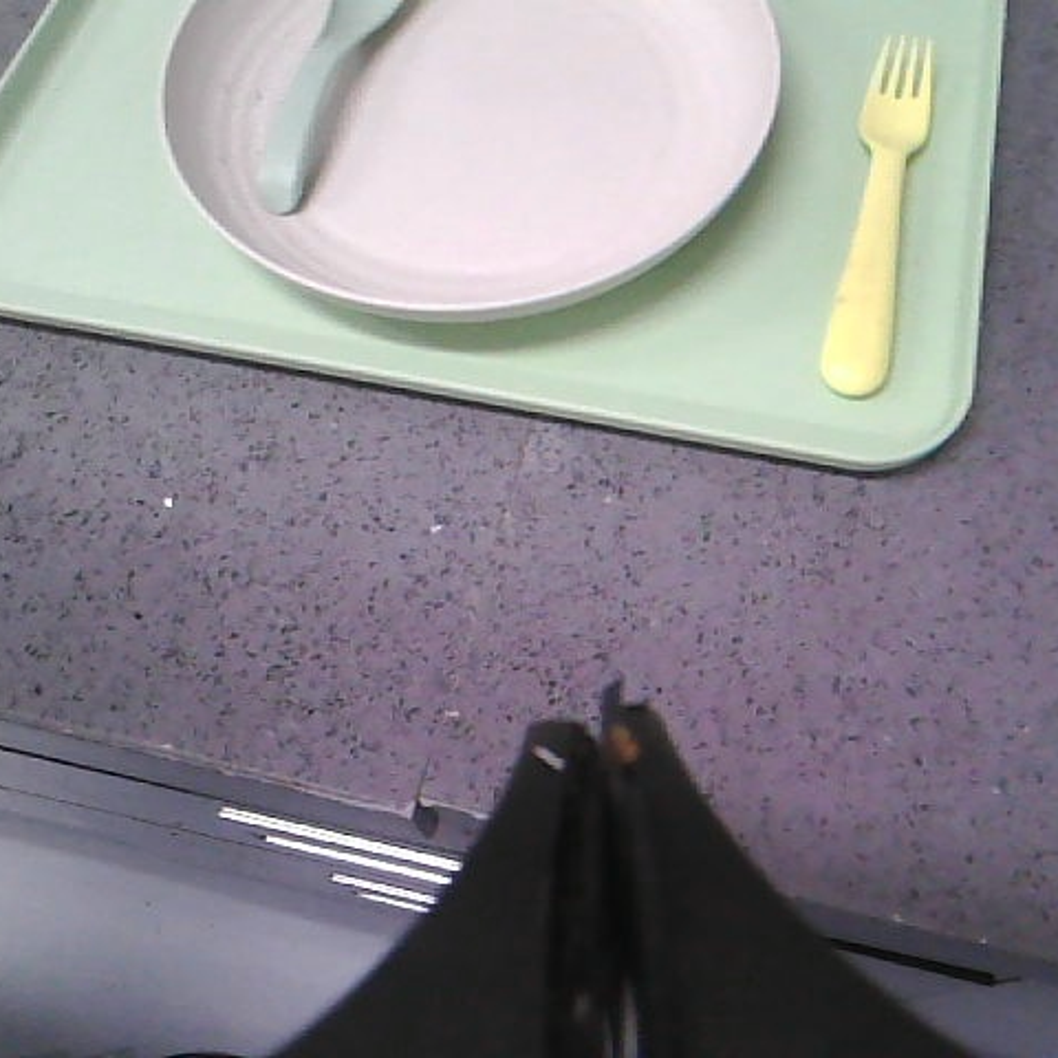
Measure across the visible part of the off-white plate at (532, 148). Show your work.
True size ~ 20.1 cm
Edges: (175, 159), (752, 159)
Size in the image = 752 - 175 = 577 px
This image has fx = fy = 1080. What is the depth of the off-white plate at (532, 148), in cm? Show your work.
Distance from the camera = focal length * true size / size in the image = 1080 * 20.1 / 577 = 37.6 cm
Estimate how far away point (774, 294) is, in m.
0.380
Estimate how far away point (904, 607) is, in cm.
32.8
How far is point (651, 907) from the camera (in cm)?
7.7
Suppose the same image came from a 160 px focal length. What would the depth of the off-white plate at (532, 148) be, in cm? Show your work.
Distance from the camera = focal length * true size / size in the image = 160 * 20.1 / 577 = 5.6 cm
